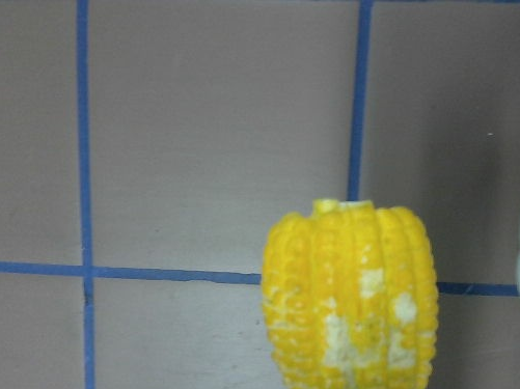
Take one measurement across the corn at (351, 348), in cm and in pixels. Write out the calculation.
Real size ≈ 4.3 cm
Endpoints: (274, 348), (434, 348)
Size in pixels = 434 − 274 = 160 px
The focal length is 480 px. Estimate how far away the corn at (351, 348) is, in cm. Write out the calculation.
Distance = focal length × real size / size in pixels = 480 × 4.3 / 160 = 12.9 cm
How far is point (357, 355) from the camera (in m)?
0.122
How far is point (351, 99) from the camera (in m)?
0.401
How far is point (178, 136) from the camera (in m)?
0.416
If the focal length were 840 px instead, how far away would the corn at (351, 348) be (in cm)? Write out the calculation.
Distance = focal length × real size / size in pixels = 840 × 4.3 / 160 = 22.6 cm
